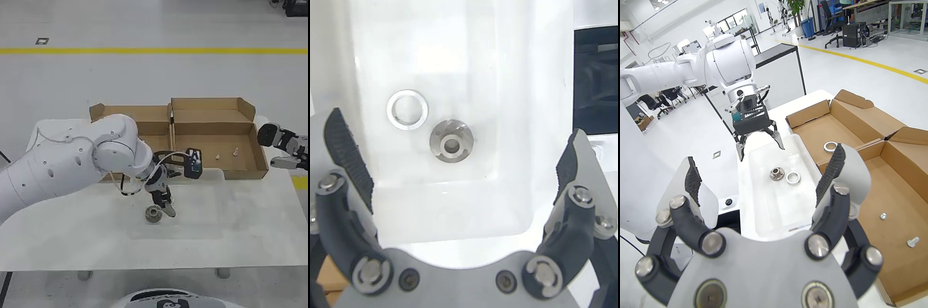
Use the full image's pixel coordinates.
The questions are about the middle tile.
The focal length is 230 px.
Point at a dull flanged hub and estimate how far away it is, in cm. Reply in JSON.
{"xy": [450, 144], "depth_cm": 28.5}
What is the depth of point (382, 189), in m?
0.304
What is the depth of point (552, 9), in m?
0.272
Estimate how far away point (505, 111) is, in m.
0.296
